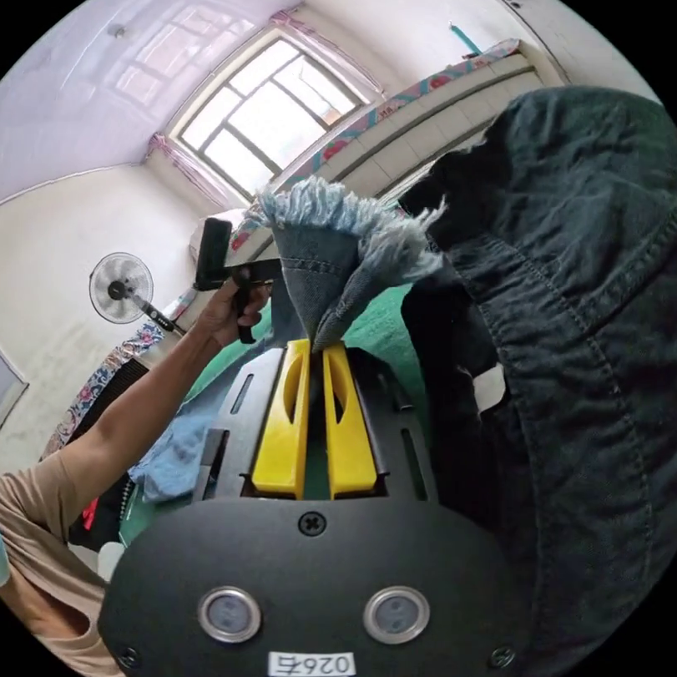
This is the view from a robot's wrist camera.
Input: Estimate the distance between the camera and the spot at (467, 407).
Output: 5.3 inches.
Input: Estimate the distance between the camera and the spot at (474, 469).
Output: 4.3 inches.
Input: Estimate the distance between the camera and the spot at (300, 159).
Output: 115.3 inches.
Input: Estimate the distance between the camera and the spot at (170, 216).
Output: 102.5 inches.
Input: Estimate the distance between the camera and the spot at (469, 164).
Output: 8.4 inches.
